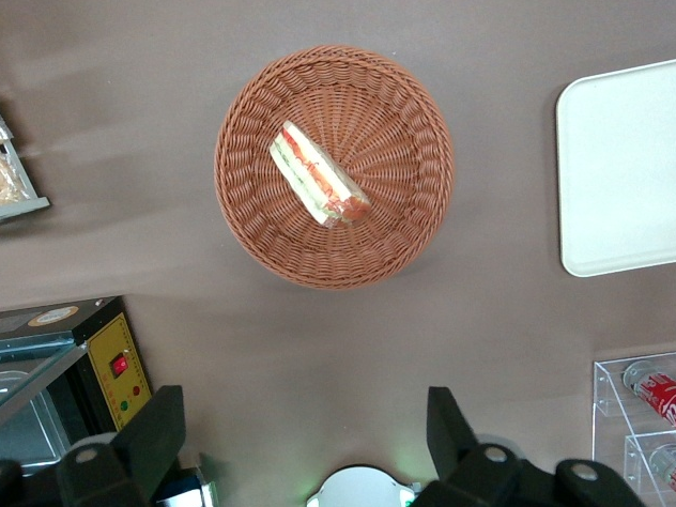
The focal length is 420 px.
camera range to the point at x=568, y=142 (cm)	53.7
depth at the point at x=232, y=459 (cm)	70.3
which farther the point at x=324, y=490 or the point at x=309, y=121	point at x=324, y=490
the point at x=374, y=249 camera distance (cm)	56.4
